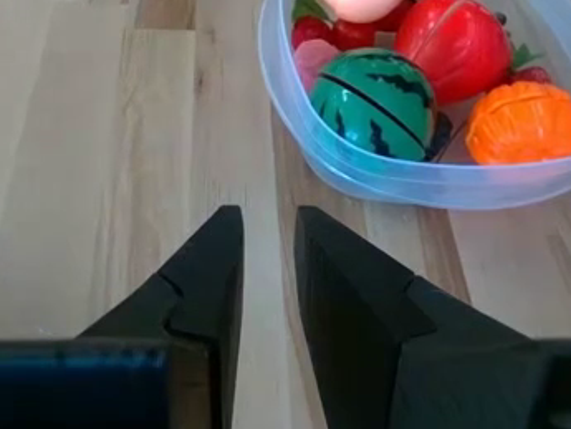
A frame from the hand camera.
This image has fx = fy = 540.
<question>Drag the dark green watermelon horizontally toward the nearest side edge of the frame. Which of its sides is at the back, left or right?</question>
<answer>Left</answer>
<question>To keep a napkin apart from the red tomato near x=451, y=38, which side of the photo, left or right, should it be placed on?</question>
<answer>Left</answer>
